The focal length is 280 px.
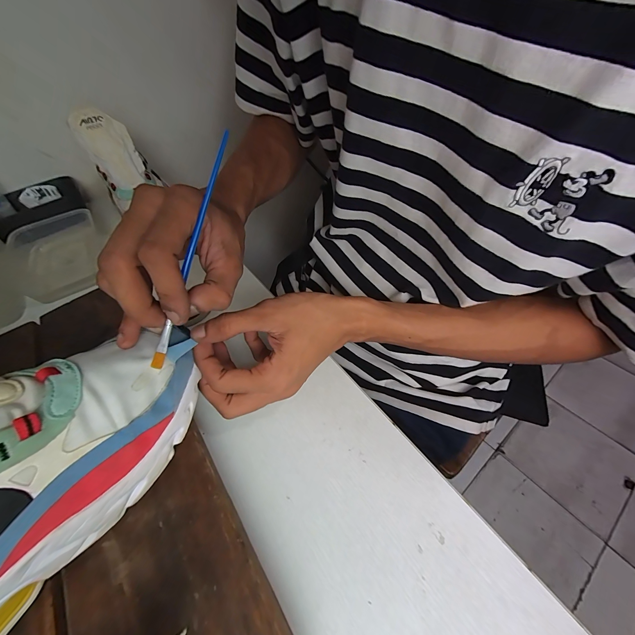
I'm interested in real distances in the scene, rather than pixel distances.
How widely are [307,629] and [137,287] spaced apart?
9.34 inches

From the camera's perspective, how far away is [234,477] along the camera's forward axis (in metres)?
0.235

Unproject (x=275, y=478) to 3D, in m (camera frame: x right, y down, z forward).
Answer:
(-0.036, 0.135, 0.232)

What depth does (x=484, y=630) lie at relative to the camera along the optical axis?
0.170 meters

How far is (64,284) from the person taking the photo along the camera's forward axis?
1.283ft

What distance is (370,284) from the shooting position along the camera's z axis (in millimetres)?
328

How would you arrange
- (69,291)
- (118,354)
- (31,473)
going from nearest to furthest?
(31,473) → (118,354) → (69,291)

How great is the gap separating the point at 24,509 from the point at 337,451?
195mm

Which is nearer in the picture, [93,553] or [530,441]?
[93,553]

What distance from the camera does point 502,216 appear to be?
183mm

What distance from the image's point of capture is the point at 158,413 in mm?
189

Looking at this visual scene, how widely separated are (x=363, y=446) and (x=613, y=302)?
225 mm

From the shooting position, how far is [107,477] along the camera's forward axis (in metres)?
0.166

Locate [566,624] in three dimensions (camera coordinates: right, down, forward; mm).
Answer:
(153, 189, 170)

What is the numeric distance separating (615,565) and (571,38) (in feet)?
4.004

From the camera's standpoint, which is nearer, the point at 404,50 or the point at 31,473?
the point at 31,473

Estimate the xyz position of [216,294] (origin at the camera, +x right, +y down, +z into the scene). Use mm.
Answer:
(-72, -16, 196)

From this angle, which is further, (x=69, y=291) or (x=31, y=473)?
(x=69, y=291)

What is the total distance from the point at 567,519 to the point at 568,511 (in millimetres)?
23

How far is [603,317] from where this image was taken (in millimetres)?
223

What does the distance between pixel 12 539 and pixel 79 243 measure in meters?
0.468

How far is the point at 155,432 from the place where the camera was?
0.611 ft

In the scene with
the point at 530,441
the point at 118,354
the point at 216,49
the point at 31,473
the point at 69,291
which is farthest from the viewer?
the point at 530,441
